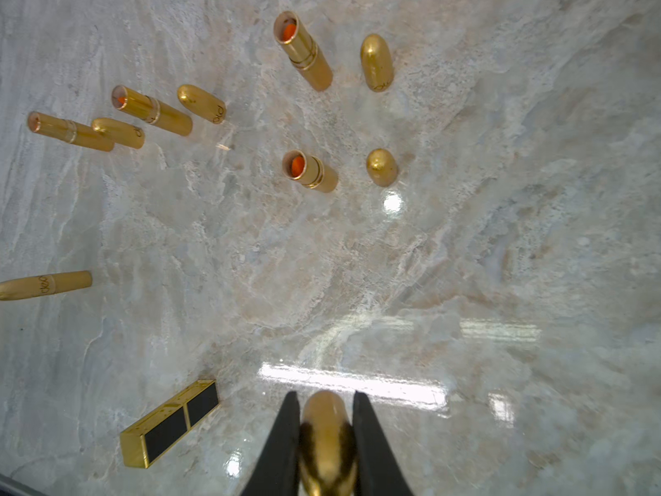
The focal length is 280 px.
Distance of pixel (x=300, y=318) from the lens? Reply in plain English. Pixel (x=300, y=318) lies at roughly 231 mm from the camera.
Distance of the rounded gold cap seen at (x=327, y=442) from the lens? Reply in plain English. The rounded gold cap seen at (x=327, y=442) lies at roughly 73 mm from the camera.
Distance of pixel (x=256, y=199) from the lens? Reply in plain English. Pixel (x=256, y=199) lies at roughly 238 mm from the camera.
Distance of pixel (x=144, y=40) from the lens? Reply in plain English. Pixel (x=144, y=40) lies at roughly 267 mm from the camera.
